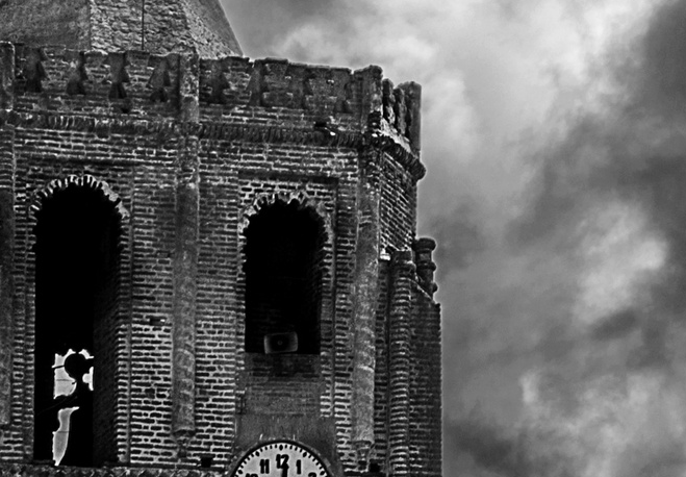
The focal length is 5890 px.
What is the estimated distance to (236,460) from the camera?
262 ft

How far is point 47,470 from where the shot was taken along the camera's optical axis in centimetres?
7918

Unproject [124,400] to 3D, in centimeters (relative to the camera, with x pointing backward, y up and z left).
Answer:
(-7962, -219, 295)

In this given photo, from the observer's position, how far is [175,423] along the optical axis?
261 ft

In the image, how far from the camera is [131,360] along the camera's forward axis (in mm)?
79804

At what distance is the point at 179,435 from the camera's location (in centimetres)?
7964

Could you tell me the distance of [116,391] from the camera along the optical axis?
79.9m

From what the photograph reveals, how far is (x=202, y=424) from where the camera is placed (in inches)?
3143

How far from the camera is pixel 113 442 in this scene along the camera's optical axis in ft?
262

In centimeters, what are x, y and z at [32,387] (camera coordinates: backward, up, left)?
(-7973, -202, 420)

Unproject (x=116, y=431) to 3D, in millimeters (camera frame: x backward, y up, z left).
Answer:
(-79812, -2615, 3073)

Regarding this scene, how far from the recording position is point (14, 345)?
79.7m
